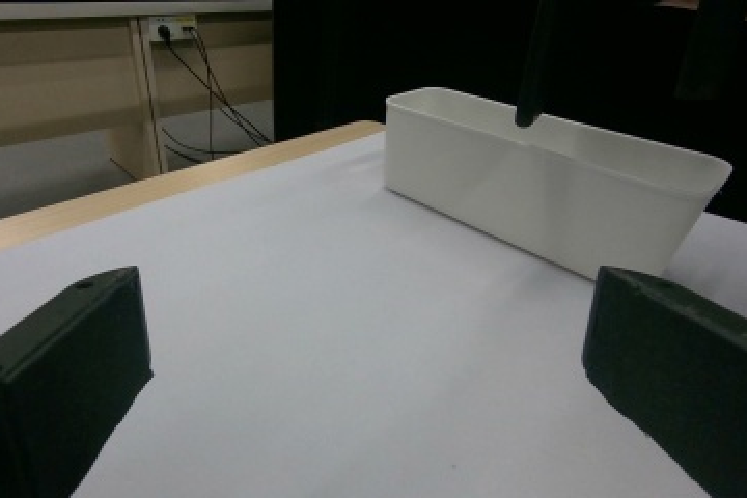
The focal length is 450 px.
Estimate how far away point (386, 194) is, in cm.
49.1
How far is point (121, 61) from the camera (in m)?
1.536
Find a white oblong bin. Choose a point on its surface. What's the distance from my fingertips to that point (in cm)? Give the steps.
Where the fingertips would meet: pixel (368, 279), depth: about 11.4 cm
White oblong bin: pixel (555, 175), depth: about 34.9 cm
Forward = object depth - fingertip depth = 34.9 - 11.4 = 23.5 cm
Right of the fingertips: about 16.6 cm
Down from the fingertips: about -6.5 cm
Total distance = sqrt(forward^2 + right^2 + down^2) = sqrt(23.5^2 + 16.6^2 + (-6.5)^2) = 29.5 cm
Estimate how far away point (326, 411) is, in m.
0.255
